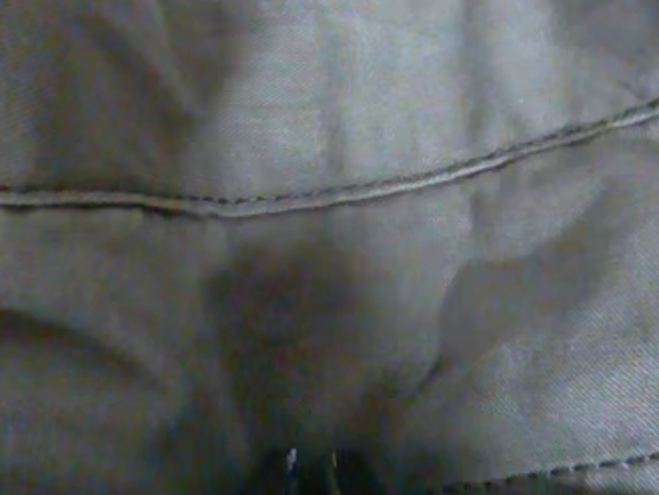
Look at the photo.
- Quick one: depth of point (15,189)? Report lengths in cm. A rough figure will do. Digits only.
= 10
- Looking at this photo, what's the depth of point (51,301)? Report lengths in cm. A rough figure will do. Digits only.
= 10
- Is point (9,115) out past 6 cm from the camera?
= yes
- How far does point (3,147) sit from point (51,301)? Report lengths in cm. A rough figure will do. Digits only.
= 3
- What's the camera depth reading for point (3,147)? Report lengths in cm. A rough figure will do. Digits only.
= 10
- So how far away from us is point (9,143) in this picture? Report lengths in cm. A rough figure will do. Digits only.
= 10
